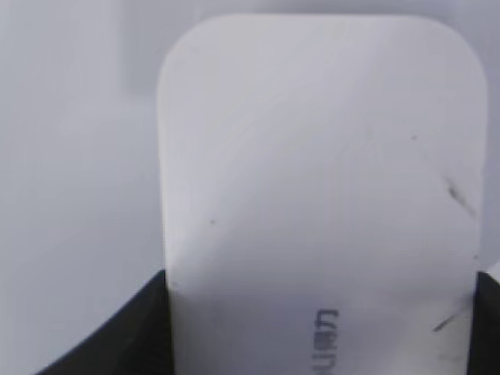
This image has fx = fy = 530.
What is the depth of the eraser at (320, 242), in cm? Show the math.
Real span ≈ 6.0 cm
Edge pixels: (164, 242), (478, 242)
Span in the image = 478 - 164 = 314 px
Depth = focal length * real span / span in the image = 530 * 6.0 / 314 = 10.1 cm
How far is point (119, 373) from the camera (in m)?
0.08
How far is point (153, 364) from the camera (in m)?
0.10
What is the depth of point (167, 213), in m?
0.10
